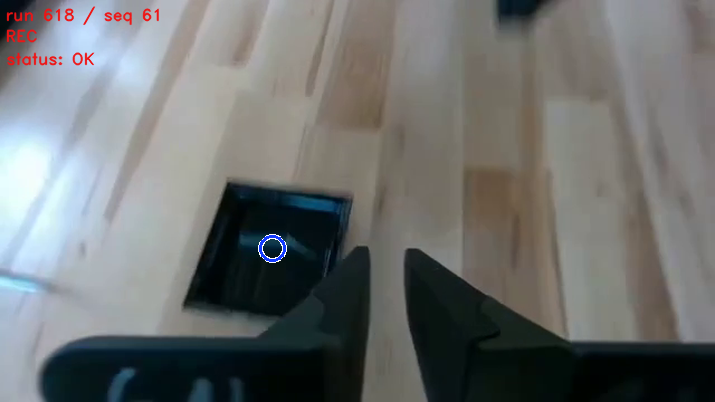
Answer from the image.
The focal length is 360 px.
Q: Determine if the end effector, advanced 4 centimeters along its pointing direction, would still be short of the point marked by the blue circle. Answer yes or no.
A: Yes
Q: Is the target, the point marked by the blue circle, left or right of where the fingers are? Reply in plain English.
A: Left, no doubt.
